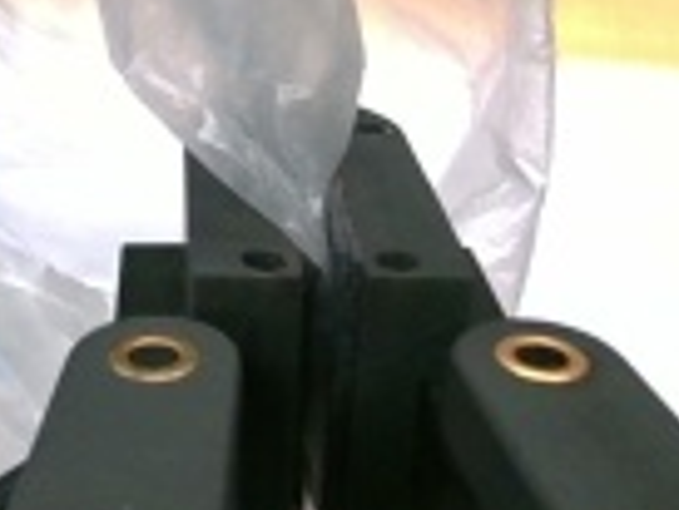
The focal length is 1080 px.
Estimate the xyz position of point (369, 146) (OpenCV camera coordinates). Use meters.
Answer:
(0.003, -0.011, 0.108)

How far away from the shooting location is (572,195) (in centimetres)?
36.4

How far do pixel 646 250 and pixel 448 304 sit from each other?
0.282 metres

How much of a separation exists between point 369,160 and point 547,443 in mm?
41

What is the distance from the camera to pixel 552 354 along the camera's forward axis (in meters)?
0.077

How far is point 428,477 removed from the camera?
3.28 inches

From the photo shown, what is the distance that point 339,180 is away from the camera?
0.097 meters

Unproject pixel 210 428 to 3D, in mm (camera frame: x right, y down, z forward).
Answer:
(-8, 11, 67)

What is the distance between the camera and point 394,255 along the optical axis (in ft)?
0.276

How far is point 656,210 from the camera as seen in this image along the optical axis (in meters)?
0.362

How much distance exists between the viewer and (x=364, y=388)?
83 millimetres

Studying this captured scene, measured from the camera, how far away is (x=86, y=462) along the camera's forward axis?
0.063 metres

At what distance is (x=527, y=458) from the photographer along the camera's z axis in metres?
0.066

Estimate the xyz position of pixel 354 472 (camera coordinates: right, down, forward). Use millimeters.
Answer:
(1, 17, 86)
